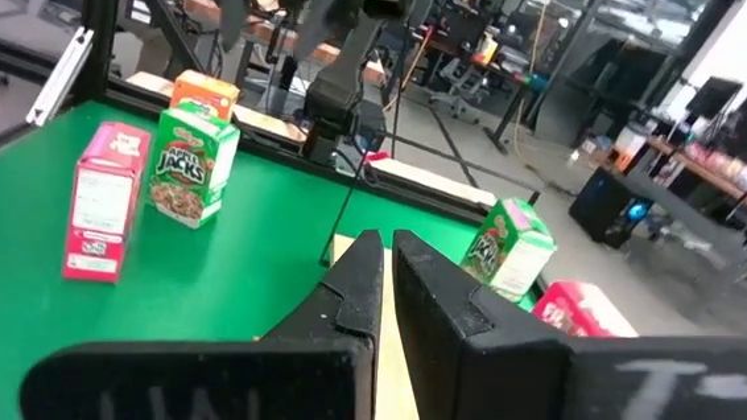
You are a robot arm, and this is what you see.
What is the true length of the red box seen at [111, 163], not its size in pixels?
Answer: 13.8 centimeters
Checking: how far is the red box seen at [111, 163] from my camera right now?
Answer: 32.7 centimeters
